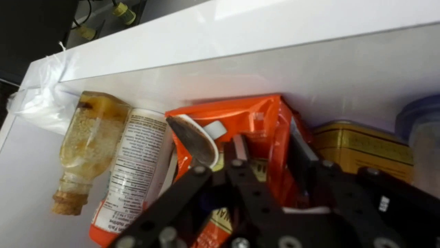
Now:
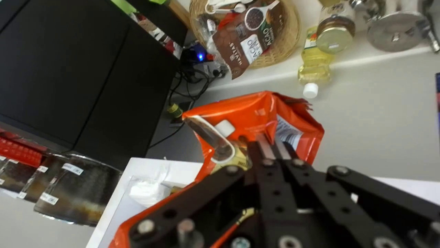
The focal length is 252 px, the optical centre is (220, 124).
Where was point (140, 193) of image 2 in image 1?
[29, 111]
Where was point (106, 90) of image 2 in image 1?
out of view
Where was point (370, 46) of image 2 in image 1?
out of view
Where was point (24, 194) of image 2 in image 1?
out of view
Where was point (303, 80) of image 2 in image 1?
out of view
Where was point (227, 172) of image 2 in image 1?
on the gripper
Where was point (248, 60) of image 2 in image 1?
out of view
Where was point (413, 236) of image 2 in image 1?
on the gripper
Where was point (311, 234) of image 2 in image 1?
on the gripper
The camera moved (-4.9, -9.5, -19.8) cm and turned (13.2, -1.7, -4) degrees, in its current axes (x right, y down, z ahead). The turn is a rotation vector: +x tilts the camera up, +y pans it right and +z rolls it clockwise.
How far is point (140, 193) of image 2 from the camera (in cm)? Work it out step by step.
In image 1: (29, 111)
Lens distortion: small
With the camera's turn undone = (29, 111) rotated by (-13.2, 1.7, 4) degrees = (38, 156)
Shift in x = 38 - 140 = -102 px
Pixels from centre = 38 - 220 = -182 px
Depth = (focal length * move right - pixels from centre * move ahead) / shift = (252 * (-4.9) - (-182) * (-19.8)) / (-102) = (-1234.8 - 3603.6) / (-102) = -4838.4 / (-102) = 47.4 cm
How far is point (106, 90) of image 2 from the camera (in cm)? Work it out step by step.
In image 1: out of view, so can't triangulate
Estimated depth: about 54.0 cm
